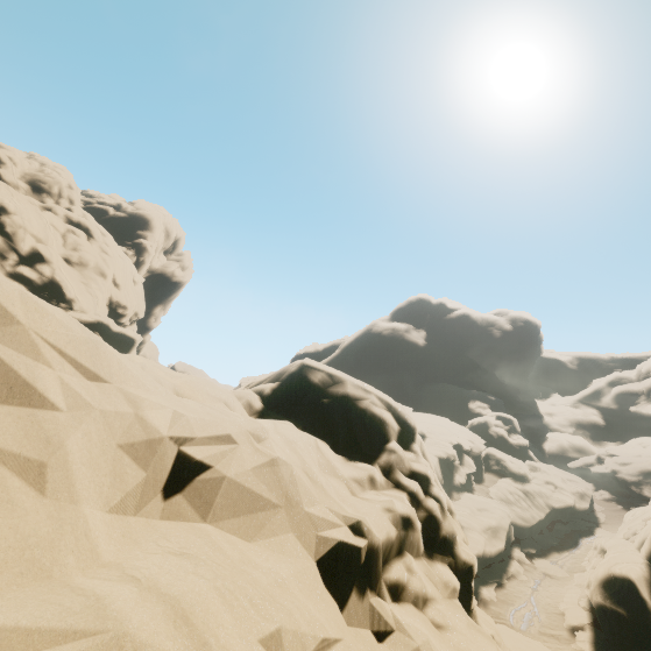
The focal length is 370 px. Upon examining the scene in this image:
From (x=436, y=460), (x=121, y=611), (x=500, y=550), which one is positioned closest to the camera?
(x=121, y=611)

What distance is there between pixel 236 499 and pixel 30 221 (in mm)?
48356

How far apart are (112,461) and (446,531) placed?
662cm

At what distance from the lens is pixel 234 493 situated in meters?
4.13

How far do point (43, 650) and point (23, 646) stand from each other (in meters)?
0.09

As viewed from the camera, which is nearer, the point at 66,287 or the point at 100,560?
the point at 100,560

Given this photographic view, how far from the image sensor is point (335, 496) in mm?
5664

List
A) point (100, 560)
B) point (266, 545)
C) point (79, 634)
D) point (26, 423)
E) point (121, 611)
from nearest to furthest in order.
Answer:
1. point (79, 634)
2. point (121, 611)
3. point (100, 560)
4. point (26, 423)
5. point (266, 545)

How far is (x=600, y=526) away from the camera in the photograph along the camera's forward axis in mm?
41876

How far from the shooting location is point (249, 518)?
4.12m

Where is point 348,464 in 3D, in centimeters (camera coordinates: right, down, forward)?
(45, 271, 707)

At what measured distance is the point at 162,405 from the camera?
4.40 meters

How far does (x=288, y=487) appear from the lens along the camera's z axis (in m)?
4.89

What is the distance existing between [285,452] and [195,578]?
8.68ft

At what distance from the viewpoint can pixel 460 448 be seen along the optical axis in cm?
4298

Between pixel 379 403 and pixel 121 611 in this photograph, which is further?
pixel 379 403

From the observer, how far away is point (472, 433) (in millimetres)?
49316

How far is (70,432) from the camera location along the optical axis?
10.5 feet

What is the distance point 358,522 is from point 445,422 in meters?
49.7

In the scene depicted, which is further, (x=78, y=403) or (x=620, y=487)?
(x=620, y=487)

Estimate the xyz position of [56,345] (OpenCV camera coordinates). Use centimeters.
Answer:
(-271, 22, 374)

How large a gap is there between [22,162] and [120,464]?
6214 cm

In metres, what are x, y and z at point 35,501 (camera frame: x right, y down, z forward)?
(-2.11, 1.29, 2.63)
